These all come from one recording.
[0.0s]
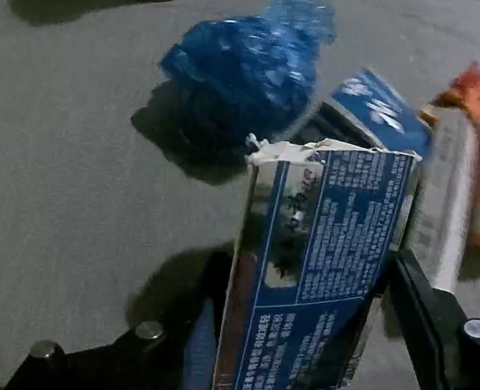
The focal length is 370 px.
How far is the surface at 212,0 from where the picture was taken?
About 250mm
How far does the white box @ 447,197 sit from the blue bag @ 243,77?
About 122mm
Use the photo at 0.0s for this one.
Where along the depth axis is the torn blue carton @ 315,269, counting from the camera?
About 92mm
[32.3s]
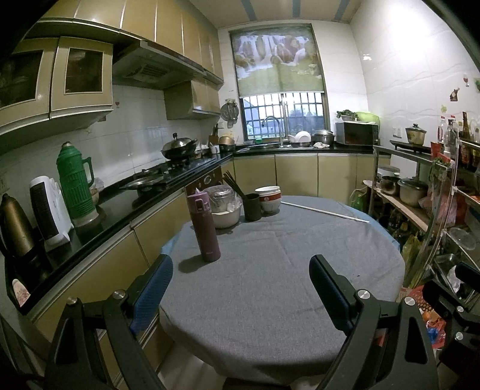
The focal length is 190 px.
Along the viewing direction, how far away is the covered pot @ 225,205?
About 731mm
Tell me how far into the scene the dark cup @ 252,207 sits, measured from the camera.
About 791mm
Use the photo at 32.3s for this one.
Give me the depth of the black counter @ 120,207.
About 689mm
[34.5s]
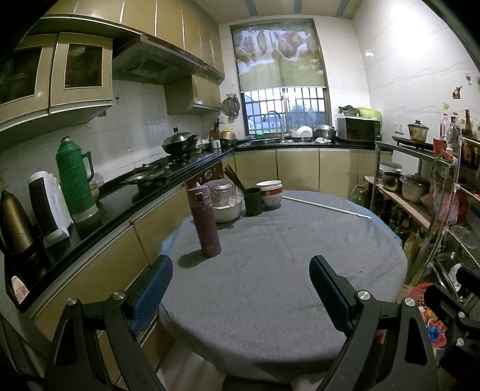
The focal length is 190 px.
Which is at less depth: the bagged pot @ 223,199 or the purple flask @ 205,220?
The purple flask
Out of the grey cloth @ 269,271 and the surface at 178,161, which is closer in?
The grey cloth @ 269,271
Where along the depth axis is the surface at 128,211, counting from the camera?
About 591mm
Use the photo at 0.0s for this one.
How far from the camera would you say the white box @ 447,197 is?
About 172mm
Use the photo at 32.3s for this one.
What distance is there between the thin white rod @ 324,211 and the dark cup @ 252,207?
About 338mm
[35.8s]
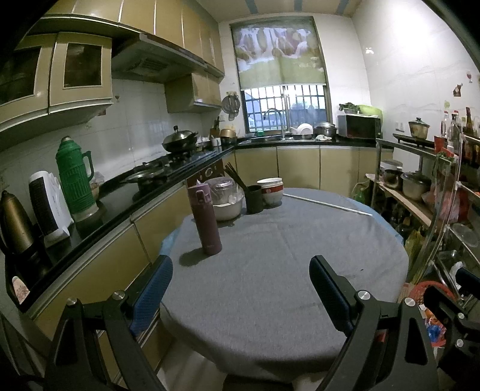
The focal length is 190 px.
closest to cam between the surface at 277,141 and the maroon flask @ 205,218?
The maroon flask @ 205,218
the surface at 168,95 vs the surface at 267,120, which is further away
The surface at 267,120
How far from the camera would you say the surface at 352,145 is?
About 1485mm
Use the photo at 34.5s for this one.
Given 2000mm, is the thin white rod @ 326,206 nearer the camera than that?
Yes
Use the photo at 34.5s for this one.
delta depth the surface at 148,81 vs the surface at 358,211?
About 522mm
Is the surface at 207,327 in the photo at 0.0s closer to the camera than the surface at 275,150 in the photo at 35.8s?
Yes
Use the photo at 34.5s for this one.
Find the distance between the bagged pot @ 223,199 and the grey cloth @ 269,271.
About 345mm
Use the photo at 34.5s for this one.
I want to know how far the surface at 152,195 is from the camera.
About 726mm
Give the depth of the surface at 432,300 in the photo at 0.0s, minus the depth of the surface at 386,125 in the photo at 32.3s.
-1297mm
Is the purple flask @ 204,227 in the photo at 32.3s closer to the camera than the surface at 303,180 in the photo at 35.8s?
Yes
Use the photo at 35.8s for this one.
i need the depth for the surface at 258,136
About 2203mm
